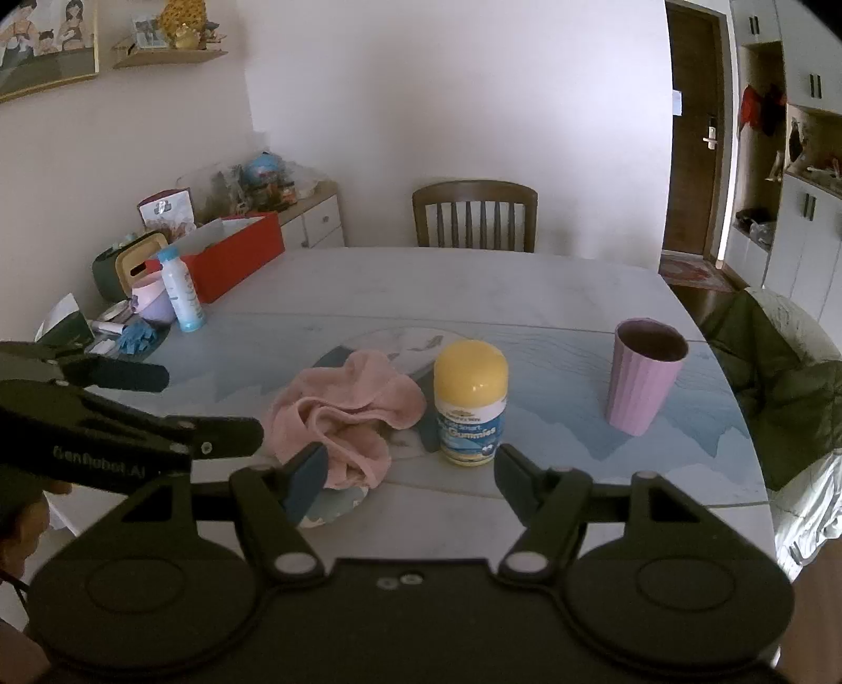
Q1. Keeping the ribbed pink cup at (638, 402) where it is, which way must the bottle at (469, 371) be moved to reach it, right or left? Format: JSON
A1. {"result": "right"}

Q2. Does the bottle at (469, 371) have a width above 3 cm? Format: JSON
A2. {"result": true}

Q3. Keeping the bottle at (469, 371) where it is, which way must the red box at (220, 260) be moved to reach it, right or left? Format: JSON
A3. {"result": "right"}

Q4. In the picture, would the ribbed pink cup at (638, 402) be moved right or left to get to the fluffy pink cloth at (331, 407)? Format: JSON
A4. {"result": "left"}

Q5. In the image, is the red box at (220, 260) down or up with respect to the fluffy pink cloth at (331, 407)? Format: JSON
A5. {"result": "up"}

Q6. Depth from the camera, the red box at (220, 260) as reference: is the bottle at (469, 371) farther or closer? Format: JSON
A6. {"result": "closer"}

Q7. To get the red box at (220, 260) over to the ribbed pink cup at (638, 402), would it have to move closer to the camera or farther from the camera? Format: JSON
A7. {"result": "closer"}

